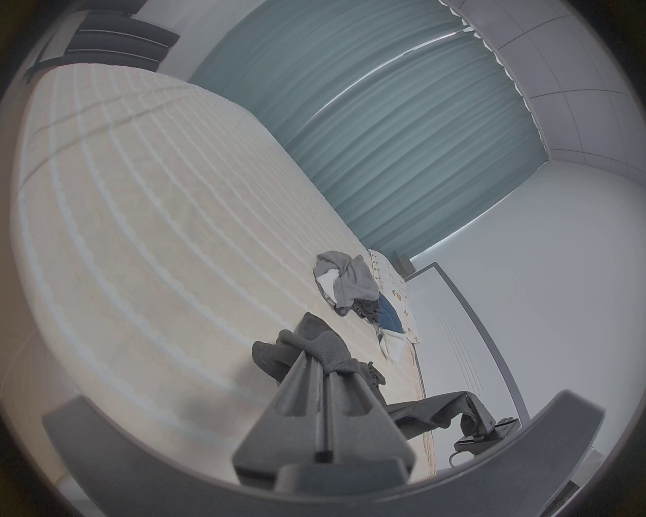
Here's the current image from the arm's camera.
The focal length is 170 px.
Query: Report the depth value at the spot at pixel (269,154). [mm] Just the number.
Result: 844
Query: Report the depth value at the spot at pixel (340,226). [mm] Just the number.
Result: 1176
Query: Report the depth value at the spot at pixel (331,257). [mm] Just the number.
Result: 604
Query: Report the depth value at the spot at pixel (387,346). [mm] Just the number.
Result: 608
